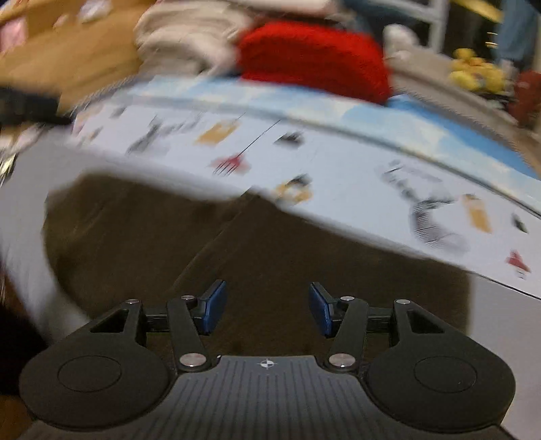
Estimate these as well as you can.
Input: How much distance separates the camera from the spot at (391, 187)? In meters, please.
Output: It's roughly 0.438 meters from the lens.
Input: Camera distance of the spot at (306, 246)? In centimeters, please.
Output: The camera is 28.6 centimeters from the spot at (306, 246).
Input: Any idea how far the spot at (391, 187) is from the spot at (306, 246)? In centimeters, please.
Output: I get 26.3 centimeters.
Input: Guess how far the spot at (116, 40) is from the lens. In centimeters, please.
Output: The spot at (116, 40) sits about 80.1 centimeters away.
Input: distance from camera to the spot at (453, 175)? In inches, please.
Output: I'd estimate 19.4 inches.
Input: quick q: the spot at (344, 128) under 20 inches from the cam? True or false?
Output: False.
